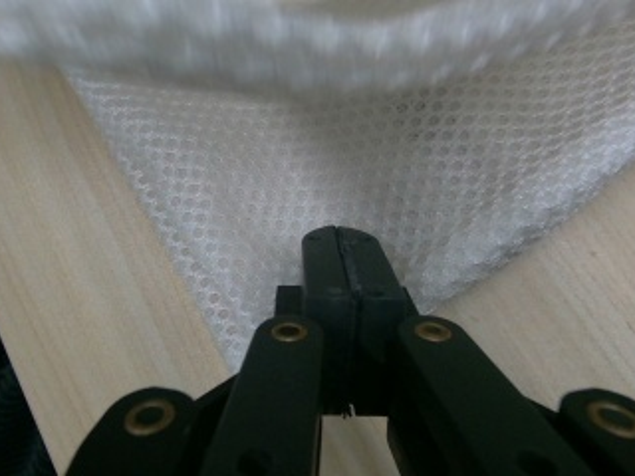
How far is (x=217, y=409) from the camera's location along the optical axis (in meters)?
0.062

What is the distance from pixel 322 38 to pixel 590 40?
0.065 metres

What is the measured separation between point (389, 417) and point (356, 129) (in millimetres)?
73

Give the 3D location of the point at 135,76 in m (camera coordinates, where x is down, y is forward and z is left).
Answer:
(-0.044, 0.114, 0.049)

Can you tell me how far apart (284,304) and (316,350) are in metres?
0.020

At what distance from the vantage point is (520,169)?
10.8 centimetres

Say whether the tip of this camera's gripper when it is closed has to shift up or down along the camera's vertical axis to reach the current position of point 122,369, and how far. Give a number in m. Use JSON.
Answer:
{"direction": "down", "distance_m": 0.030}

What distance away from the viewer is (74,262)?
0.124 metres

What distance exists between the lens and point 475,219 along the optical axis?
0.376 ft

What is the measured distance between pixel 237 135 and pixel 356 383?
0.068 meters

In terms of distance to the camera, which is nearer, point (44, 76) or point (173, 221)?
point (173, 221)

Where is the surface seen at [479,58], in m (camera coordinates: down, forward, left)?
(-0.042, 0.103, -0.038)

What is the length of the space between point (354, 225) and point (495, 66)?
0.051m

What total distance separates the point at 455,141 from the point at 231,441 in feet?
0.271

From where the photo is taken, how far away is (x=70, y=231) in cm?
12.6

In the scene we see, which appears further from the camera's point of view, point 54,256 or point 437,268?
point 54,256

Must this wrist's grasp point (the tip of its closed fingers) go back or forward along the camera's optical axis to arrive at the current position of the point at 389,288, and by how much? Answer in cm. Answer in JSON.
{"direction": "back", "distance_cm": 3.6}

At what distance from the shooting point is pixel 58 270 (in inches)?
4.87

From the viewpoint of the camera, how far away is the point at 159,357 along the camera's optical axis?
0.382ft

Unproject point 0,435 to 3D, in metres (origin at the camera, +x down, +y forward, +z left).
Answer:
(0.065, 0.136, 0.104)

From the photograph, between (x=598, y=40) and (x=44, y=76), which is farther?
(x=44, y=76)

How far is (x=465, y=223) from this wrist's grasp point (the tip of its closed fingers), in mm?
36

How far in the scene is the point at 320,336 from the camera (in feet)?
0.225

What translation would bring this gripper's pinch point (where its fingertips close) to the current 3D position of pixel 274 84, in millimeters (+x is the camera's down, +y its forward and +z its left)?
(-52, 13, 16)

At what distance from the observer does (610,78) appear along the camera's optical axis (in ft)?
0.329
